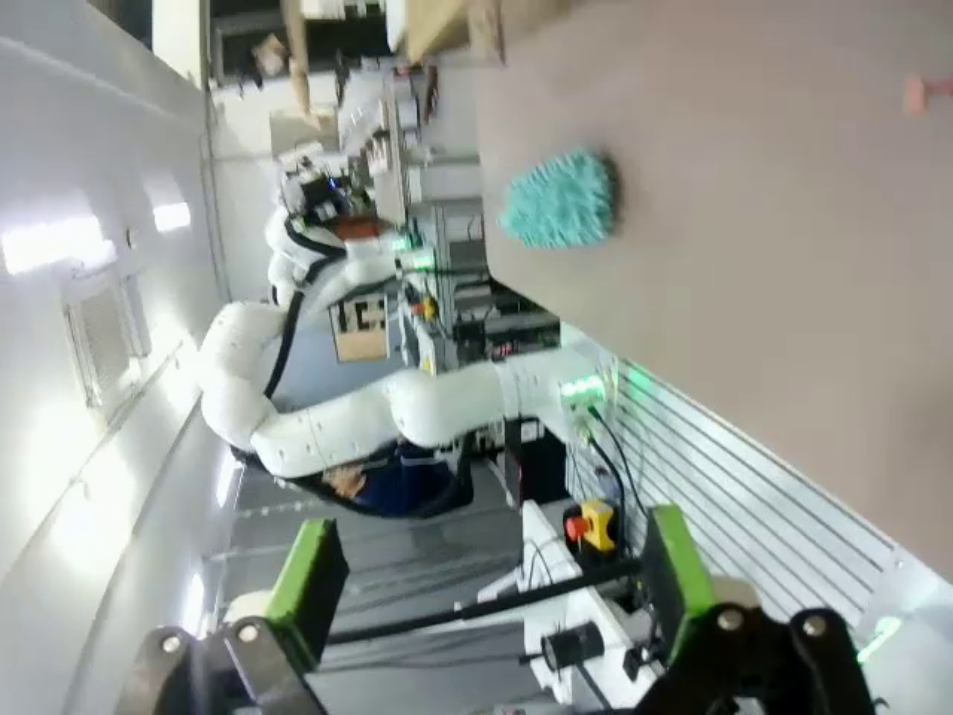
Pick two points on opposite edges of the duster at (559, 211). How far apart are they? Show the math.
Actual span ≈ 12.2 cm
Edge pixels: (559, 155), (559, 248)
Span in pixels = 248 − 155 = 93 px
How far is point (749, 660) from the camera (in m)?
0.088
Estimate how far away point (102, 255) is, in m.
2.513
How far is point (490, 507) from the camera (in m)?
4.886
